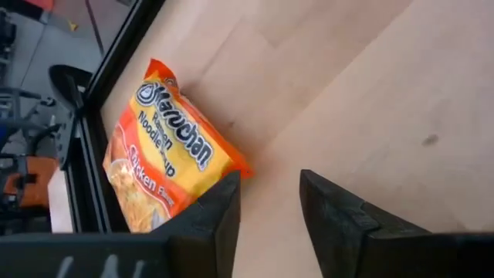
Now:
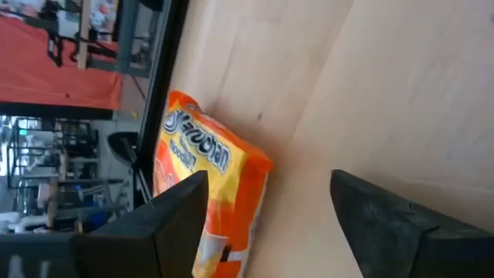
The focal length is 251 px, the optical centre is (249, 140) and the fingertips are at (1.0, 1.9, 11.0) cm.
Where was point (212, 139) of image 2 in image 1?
[193, 128]
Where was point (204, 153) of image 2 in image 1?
[181, 140]
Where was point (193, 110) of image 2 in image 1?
[171, 85]
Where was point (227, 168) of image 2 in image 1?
[207, 166]
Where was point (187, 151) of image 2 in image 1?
[162, 132]
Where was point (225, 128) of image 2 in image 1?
[207, 122]
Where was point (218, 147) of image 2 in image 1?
[198, 140]
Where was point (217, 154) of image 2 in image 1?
[196, 146]
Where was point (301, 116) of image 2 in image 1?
[277, 134]
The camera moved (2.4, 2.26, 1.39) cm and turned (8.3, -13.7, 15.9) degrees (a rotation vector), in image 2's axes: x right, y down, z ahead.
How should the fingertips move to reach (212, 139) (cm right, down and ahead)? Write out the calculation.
Match in image 1: (193, 128)
Lens distortion: small
Without the rotation = (193, 128) rotated by (-8.3, 13.7, -15.9) degrees = (257, 171)
Parallax in x = 257 - 212 = 45 px
Pixels from centre = 257 - 249 = 8 px
Depth = (focal length * move right - pixels from centre * move ahead) / parallax = (251 * 2.4 - 8 * 1.39) / 45 = (602.4 - 11.12) / 45 = 591.28 / 45 = 13.1 cm
Right of the camera = (x - centre x) * depth / focal length = (212 - 249) * 13.1 / 251 = -1.9 cm
Down from the camera = (y - centre y) * depth / focal length = (139 - 140) * 13.1 / 251 = -0.1 cm
From the fingertips = (right, down, depth) - fingertips = (-1.9, -0.1, 13.1) - (1.0, 1.9, 11.0) = (-2.9, -2.0, 2.1) cm
Between the fingers? no
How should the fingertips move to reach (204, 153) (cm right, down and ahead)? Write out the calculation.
Match in image 1: (181, 140)
Lens distortion: small
Without the rotation = (181, 140) rotated by (-8.3, 13.7, -15.9) degrees = (249, 186)
Parallax in x = 249 - 204 = 45 px
Pixels from centre = 249 - 249 = 0 px
Depth = (focal length * move right - pixels from centre * move ahead) / parallax = (251 * 2.4 - 0 * 1.39) / 45 = (602.4 - 0) / 45 = 602.4 / 45 = 13.4 cm
Right of the camera = (x - centre x) * depth / focal length = (204 - 249) * 13.4 / 251 = -2.4 cm
Down from the camera = (y - centre y) * depth / focal length = (153 - 140) * 13.4 / 251 = 0.7 cm
From the fingertips = (right, down, depth) - fingertips = (-2.4, 0.7, 13.4) - (1.0, 1.9, 11.0) = (-3.4, -1.2, 2.4) cm
Between the fingers? no
